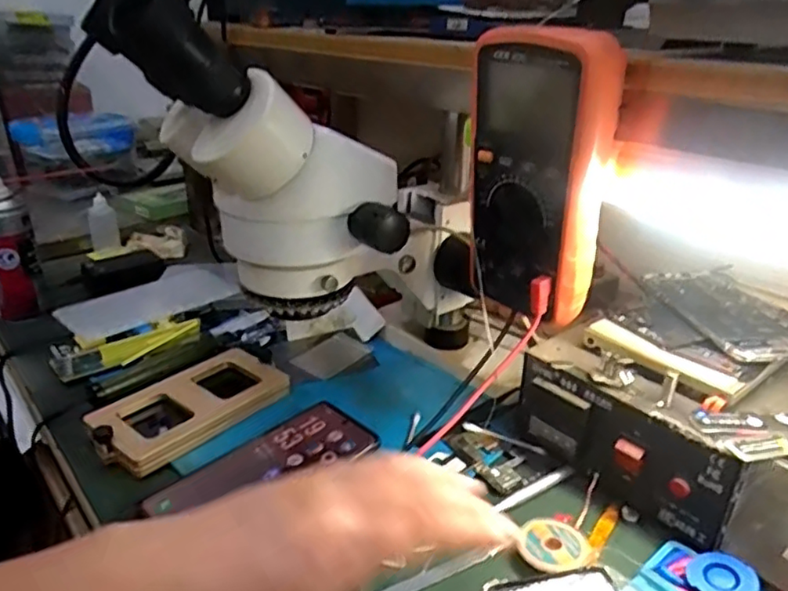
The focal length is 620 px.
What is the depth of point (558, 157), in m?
0.368
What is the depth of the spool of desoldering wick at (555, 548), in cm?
40.3
